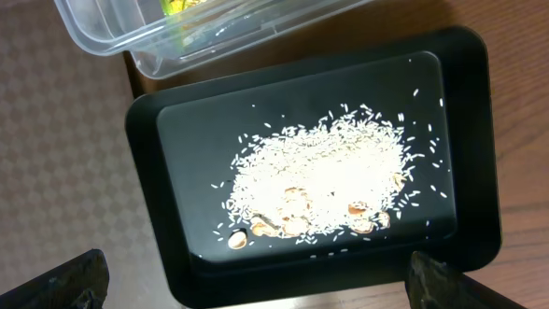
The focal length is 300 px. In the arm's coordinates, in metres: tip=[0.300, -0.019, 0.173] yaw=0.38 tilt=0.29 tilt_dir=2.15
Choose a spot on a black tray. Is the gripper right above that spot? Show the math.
Black tray: at (188, 120)
Spot straight below the gripper: (266, 178)
Offset right in the picture ≈ -0.069 m
Offset up in the picture ≈ 0.050 m
Picture right, in the arm's axes = (cos(yaw), sin(yaw)) = (cos(0.38), sin(0.38)) = (0.929, 0.371)
Picture up, in the arm's axes = (-sin(yaw), cos(yaw)) = (-0.371, 0.929)
Move = offset right * picture right + offset up * picture up = -0.069 * (0.929, 0.371) + 0.050 * (-0.371, 0.929) = (-0.083, 0.021) m
Target = tip + move = (0.300, -0.019) + (-0.083, 0.021) = (0.217, 0.002) m
Distance to move = sqrt((-0.083)^2 + 0.021^2) = 0.086 m
Lined up (within 0.02 m)? 0.086 >= 0.02, so no
